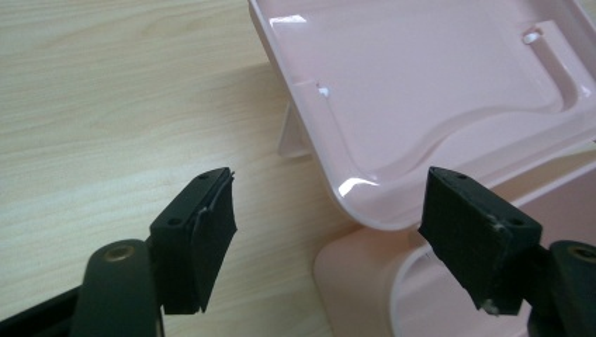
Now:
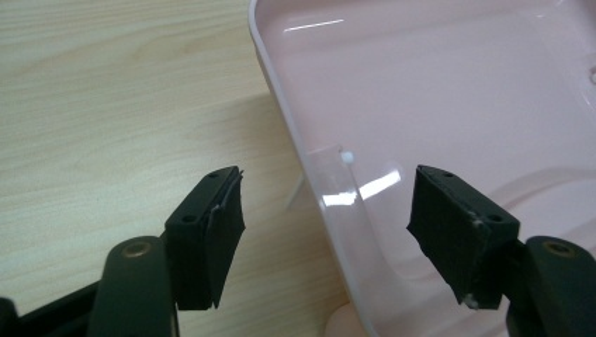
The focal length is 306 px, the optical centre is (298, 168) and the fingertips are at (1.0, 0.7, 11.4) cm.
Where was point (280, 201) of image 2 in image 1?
[273, 154]
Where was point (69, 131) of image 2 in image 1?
[90, 94]
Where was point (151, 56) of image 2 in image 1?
[158, 33]
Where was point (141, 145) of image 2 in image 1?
[151, 107]
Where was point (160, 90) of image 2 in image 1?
[167, 61]
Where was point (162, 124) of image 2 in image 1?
[169, 89]
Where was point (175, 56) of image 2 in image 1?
[179, 33]
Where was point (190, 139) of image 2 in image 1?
[194, 102]
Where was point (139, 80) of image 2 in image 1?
[149, 53]
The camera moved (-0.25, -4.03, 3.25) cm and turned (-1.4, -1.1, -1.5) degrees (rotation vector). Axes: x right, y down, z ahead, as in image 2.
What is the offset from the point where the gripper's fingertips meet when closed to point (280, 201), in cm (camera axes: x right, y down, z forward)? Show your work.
Same point in image 1: (273, 154)
Lens distortion: small
With the camera's turn undone = (273, 154) rotated by (1.4, 1.1, 1.5) degrees = (279, 146)
Parallax in y = 146 - 201 = -55 px
Pixels from centre = 146 - 168 = -22 px
Depth = (focal length * move down - pixels from centre * move ahead) / parallax = (306 * (-4.03) - (-22) * 3.25) / (-55) = (-1233.18 - (-71.5)) / (-55) = -1161.68 / (-55) = 21.1 cm
Right of the camera = (x - centre x) * depth / focal length = (280 - 298) * 21.1 / 306 = -1.2 cm
Down from the camera = (y - centre y) * depth / focal length = (201 - 168) * 21.1 / 306 = 2.3 cm
Offset = (right, down, depth) - fingertips = (-1.2, 2.3, 21.1) - (1.0, 0.7, 11.4) = (-2.2, 1.6, 9.7) cm
Between the fingers? no
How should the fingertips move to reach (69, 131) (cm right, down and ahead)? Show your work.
Same point in image 1: (90, 94)
Lens distortion: small
With the camera's turn undone = (90, 94) rotated by (1.4, 1.1, 1.5) degrees = (99, 82)
Parallax in y = 82 - 131 = -49 px
Pixels from centre = 82 - 168 = -86 px
Depth = (focal length * move down - pixels from centre * move ahead) / parallax = (306 * (-4.03) - (-86) * 3.25) / (-49) = (-1233.18 - (-279.5)) / (-49) = -953.68 / (-49) = 19.5 cm
Right of the camera ~ -14.8 cm
Down from the camera ~ -2.4 cm
Offset = (right, down, depth) - fingertips = (-14.8, -2.4, 19.5) - (1.0, 0.7, 11.4) = (-15.8, -3.1, 8.1) cm
Between the fingers? no
